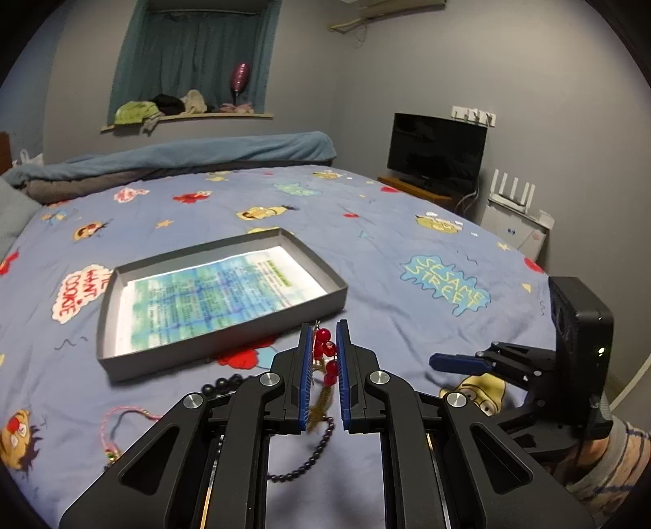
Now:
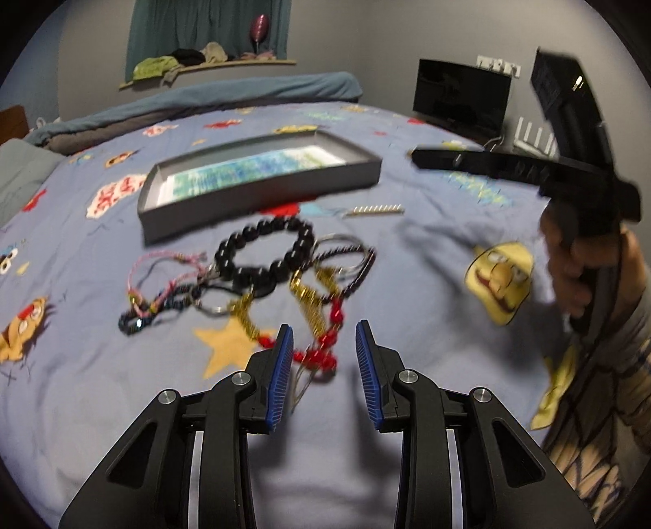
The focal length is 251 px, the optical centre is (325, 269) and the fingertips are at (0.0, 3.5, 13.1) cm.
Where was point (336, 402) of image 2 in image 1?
out of view
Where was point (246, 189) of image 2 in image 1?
[200, 343]
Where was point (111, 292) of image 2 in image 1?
[87, 436]
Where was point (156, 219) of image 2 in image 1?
[116, 365]
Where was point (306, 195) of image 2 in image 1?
[266, 335]
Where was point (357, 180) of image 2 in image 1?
[320, 312]
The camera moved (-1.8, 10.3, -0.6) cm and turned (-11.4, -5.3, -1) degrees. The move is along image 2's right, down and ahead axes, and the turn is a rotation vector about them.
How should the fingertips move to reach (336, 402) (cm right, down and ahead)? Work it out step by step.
Match in image 1: out of view, so can't triangulate
Depth ≈ 12.3 cm
Right of the camera ≈ 0.6 cm
Down from the camera ≈ 7.2 cm
Offset = (right, down, depth) − fingertips = (0.6, 7.2, 12.3) − (0.0, 3.5, 13.1) = (0.6, 3.7, -0.8) cm
Between the fingers? no
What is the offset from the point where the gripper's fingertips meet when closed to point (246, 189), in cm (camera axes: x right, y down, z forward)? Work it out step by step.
Match in image 1: (200, 343)
Lens distortion: too large to triangulate
Depth ≈ 23.5 cm
Right of the camera ≈ -8.0 cm
Down from the camera ≈ -8.0 cm
Offset = (right, down, depth) − fingertips = (-8.0, -8.0, 23.5) − (0.0, 3.5, 13.1) = (-8.0, -11.5, 10.4) cm
Between the fingers? no
